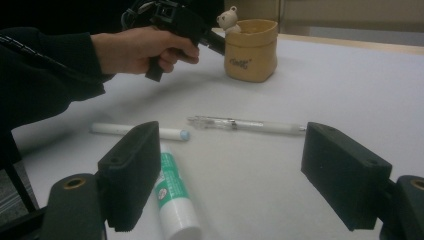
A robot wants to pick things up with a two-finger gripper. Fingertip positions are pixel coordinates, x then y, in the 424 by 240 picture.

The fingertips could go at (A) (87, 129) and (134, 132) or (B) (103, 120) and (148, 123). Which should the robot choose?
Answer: A

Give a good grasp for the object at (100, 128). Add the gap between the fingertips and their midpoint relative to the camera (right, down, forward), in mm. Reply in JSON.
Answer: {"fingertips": [[103, 138], [117, 123]], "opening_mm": 32, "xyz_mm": [-135, 15, 289]}

